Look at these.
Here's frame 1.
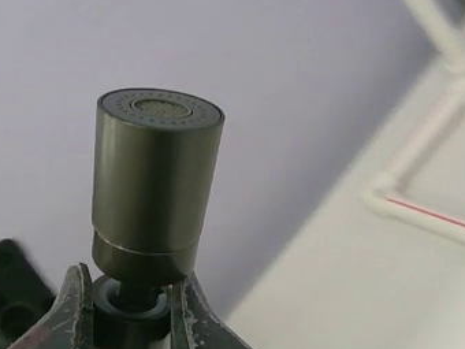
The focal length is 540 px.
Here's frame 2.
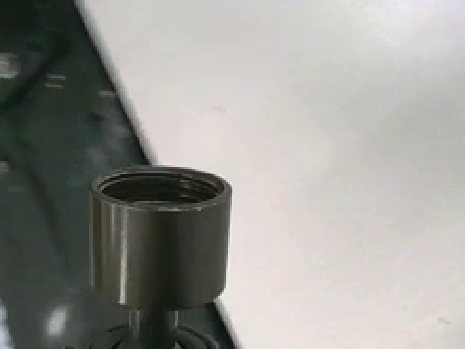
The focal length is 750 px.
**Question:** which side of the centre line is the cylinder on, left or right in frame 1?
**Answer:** left

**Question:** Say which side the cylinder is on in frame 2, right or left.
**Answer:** left

